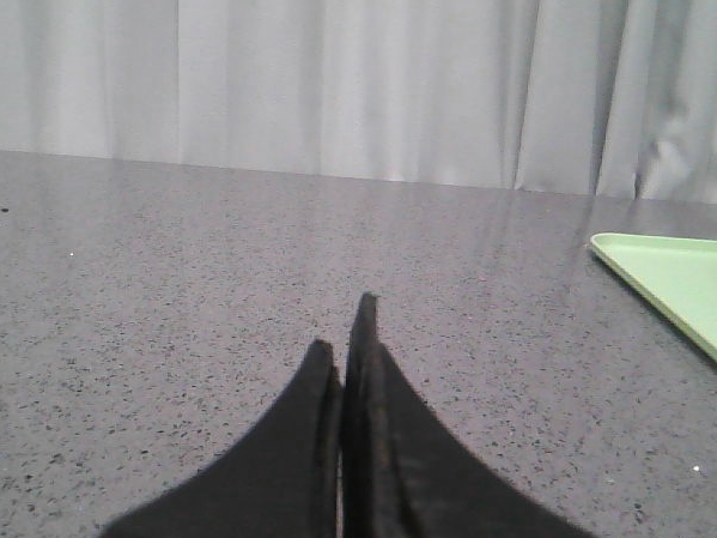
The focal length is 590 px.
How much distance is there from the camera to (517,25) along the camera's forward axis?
0.70 m

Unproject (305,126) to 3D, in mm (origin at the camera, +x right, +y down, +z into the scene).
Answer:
(-67, -180, 737)

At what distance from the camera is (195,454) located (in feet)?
0.81

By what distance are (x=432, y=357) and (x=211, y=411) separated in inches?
5.05

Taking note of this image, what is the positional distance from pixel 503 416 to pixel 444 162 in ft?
1.69

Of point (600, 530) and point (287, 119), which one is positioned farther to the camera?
point (287, 119)

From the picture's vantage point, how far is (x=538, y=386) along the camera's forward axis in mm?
320

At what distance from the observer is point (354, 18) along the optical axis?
2.262 ft

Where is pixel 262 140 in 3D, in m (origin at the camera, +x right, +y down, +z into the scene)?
(-0.122, -0.163, 0.742)

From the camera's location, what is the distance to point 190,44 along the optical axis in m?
0.69

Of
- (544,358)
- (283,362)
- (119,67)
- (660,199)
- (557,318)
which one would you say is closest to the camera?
(283,362)

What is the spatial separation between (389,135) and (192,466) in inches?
22.53

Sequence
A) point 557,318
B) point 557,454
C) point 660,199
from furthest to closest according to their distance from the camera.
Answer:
point 660,199
point 557,318
point 557,454

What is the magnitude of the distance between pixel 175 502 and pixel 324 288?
1.171ft

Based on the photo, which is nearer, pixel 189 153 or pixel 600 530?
pixel 600 530

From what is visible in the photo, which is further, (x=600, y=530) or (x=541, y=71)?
(x=541, y=71)

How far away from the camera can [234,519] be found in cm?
6.1

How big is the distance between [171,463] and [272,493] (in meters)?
0.20

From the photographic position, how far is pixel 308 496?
0.217 ft

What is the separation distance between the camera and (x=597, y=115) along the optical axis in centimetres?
74.1

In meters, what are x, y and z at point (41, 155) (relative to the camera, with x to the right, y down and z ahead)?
(-0.404, -0.145, 0.747)

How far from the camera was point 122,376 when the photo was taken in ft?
0.97
